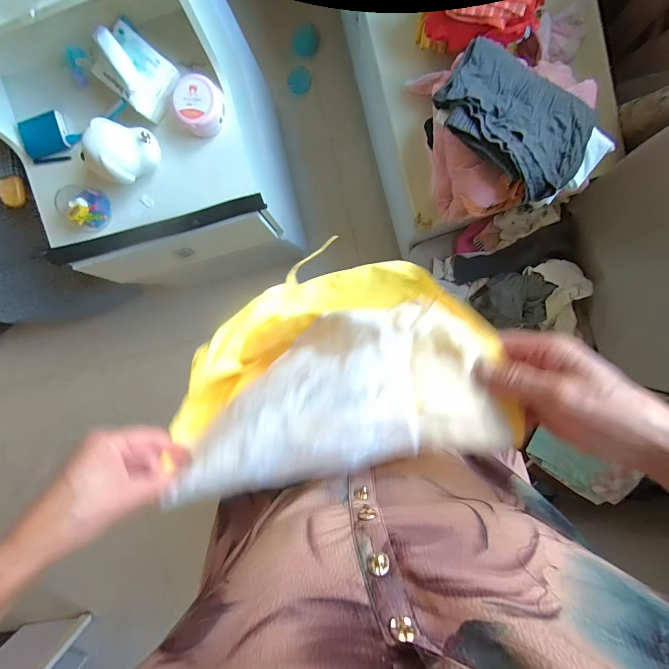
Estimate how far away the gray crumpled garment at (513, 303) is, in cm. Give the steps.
Opposite edges: (470, 297), (549, 296)
True span: about 21.0 cm
Span in the image = sqrt((549 - 470)^2 + (297 - 296)^2) = 79 px
Focal length: about 320 px
Depth = focal length * true span / span in the image = 320 * 21.0 / 79 = 85.1 cm
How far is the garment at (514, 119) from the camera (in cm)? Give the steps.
Opposite edges: (448, 76), (579, 168)
True span: about 28.6 cm
Span in the image = sqrt((579 - 448)^2 + (168 - 76)^2) = 160 px
Depth = focal length * true span / span in the image = 320 * 28.6 / 160 = 57.2 cm
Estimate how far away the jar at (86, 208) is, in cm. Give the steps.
Opposite edges: (55, 208), (111, 208)
True span: about 12.1 cm
Span in the image = 111 - 55 = 56 px
Depth = focal length * true span / span in the image = 320 * 12.1 / 56 = 69.1 cm
